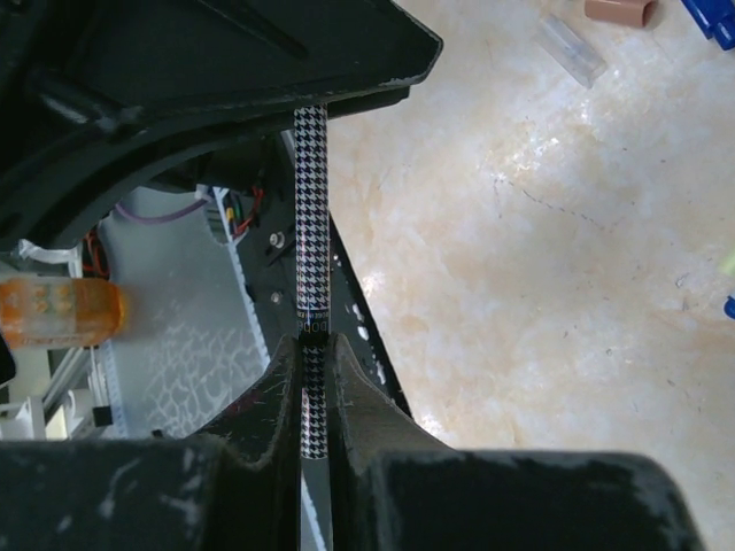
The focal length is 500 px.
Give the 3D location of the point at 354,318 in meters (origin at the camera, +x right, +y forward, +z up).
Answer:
(-0.011, 0.374, -0.032)

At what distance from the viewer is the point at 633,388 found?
24.8 cm

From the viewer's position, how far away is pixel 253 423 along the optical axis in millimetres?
82

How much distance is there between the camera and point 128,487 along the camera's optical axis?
0.03 m

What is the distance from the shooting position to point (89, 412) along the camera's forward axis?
0.69m

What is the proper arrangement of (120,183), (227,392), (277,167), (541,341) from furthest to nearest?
(227,392) → (277,167) → (541,341) → (120,183)

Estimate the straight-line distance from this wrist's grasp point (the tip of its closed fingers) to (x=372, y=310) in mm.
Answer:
217

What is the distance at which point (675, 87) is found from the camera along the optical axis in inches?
9.39

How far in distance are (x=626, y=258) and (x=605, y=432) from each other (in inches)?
3.43

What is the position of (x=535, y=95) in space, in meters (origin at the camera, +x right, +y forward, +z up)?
(0.093, 0.284, 0.100)

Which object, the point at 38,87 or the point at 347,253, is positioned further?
the point at 347,253

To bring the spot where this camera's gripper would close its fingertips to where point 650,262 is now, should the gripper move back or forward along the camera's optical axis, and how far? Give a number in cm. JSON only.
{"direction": "forward", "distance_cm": 9.6}

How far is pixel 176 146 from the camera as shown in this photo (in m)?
0.14

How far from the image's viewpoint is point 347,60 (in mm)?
123

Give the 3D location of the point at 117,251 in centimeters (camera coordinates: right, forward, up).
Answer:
(-36.0, 68.9, 3.4)

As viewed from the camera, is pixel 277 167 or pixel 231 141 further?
pixel 277 167

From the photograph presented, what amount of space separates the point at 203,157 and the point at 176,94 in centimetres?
30.2

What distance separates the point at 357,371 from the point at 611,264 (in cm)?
19.0

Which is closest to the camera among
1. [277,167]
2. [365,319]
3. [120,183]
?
[120,183]

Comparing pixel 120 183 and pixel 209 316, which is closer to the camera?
pixel 120 183

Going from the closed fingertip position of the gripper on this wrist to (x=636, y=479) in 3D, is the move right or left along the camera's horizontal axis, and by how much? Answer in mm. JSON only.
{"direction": "right", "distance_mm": 33}

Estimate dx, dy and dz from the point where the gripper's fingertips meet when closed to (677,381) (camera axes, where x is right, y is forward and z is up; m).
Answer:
(0.156, 0.087, -0.027)

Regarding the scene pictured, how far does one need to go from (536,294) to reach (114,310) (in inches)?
22.78

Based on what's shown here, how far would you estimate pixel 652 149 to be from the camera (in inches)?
9.61

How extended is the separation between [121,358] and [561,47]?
64.8cm

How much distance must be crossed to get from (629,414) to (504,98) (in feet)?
0.60

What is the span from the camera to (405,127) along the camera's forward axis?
1.139ft
